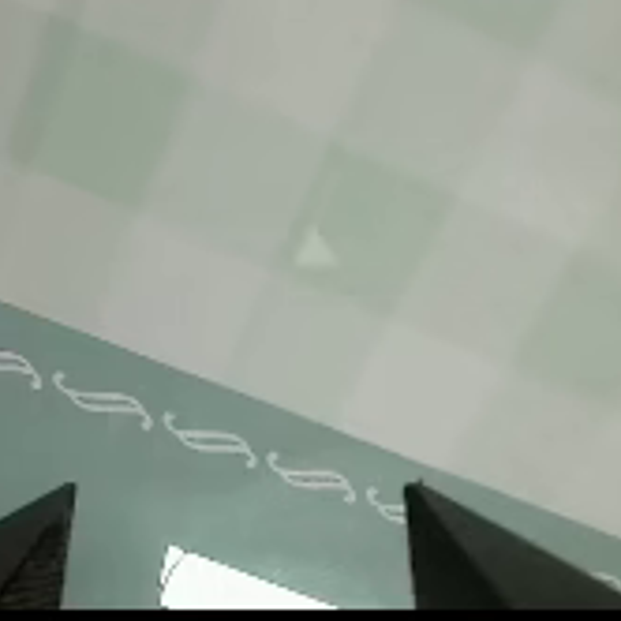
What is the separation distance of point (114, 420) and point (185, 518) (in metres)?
0.043

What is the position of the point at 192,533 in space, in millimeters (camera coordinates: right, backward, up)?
(-39, -283, -75)

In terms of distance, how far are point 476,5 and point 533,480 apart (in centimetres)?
15.0

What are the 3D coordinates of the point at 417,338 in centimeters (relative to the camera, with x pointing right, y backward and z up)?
(3.2, -26.6, -0.9)

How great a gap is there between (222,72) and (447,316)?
3.85 inches

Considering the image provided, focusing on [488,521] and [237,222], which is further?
[237,222]

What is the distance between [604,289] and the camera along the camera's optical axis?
0.875 feet

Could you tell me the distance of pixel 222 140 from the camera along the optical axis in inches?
9.42

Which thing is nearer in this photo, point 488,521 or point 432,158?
point 488,521

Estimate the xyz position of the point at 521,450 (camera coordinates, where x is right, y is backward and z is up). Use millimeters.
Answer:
(68, -284, -46)

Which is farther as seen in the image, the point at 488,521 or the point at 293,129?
the point at 293,129

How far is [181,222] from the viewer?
0.246 meters

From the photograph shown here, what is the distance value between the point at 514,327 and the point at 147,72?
0.132 metres

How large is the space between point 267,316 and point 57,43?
0.097 metres

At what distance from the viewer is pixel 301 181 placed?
0.807 feet

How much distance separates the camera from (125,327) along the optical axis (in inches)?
10.07

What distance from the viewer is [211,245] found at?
9.83 inches

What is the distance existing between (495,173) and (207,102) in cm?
8.4

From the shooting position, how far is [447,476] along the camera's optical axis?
0.935ft

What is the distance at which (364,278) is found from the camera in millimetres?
258

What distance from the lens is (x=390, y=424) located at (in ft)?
0.907
